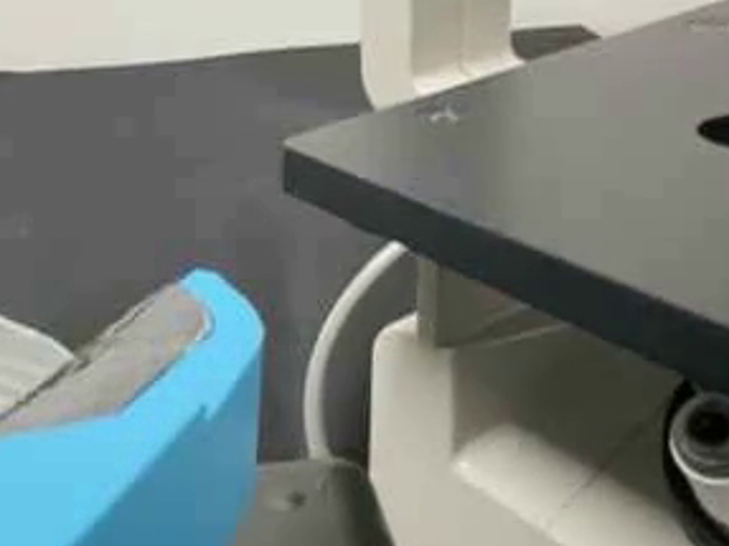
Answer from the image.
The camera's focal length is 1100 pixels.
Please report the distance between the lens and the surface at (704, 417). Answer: 21.3cm.
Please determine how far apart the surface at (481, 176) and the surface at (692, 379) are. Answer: 6.4cm.
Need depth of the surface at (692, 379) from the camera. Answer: 18.0cm.
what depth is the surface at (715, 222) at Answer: 20.4cm.
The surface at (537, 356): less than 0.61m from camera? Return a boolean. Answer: True
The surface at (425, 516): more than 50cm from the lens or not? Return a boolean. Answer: False
